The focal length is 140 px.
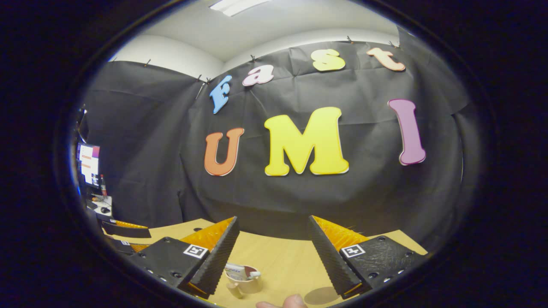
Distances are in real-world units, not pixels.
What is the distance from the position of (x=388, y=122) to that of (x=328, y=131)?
0.896 feet

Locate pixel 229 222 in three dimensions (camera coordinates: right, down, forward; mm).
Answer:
(-52, 81, 131)

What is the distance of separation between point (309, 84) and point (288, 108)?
0.205 m

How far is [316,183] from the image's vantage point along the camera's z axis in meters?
0.511

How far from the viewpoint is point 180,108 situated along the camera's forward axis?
0.960 metres

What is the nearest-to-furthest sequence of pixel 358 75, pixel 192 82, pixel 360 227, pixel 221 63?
pixel 360 227
pixel 358 75
pixel 192 82
pixel 221 63

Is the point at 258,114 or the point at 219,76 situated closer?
the point at 258,114

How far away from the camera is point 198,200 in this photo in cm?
79.7

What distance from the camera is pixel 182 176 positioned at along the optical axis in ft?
2.980

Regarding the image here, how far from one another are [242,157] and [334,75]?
69.9 centimetres

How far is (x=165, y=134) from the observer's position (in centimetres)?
85.6

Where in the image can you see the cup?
(244, 280)

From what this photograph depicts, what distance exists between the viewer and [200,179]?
2.687 feet

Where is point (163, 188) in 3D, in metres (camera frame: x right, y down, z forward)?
(-0.896, 0.272, 0.788)

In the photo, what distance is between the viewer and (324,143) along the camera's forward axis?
0.520m

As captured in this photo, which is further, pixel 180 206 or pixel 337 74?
pixel 180 206

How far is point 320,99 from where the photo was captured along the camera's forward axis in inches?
22.17

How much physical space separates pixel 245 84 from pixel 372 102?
790 mm

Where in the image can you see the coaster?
[321, 295]
